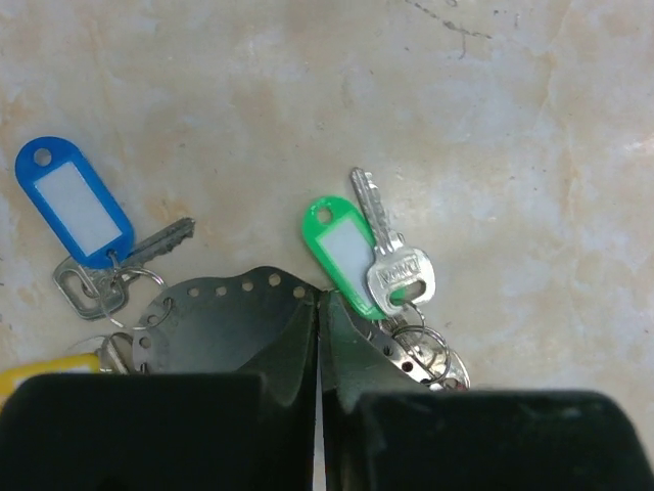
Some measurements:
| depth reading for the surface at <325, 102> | 6 inches |
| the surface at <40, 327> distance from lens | 6 inches |
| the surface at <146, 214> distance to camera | 6 inches |
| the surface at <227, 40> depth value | 6 inches |
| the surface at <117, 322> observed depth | 6 inches |
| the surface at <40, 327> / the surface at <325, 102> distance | 5 inches |
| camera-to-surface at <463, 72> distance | 6 inches |
